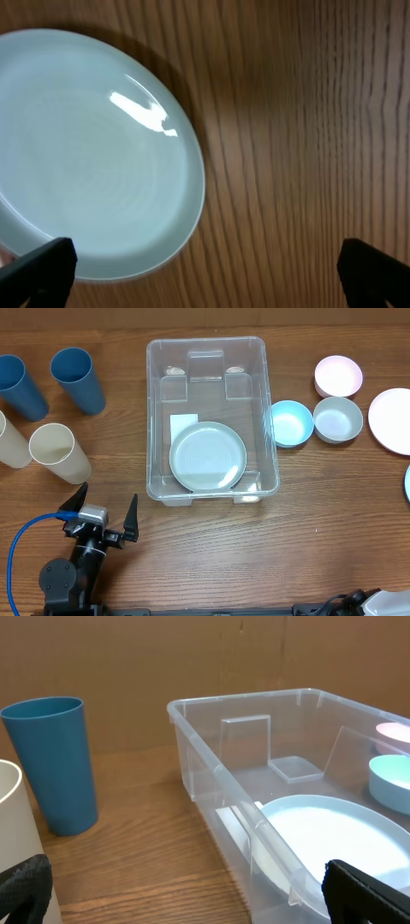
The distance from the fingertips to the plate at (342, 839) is thirty centimetres.
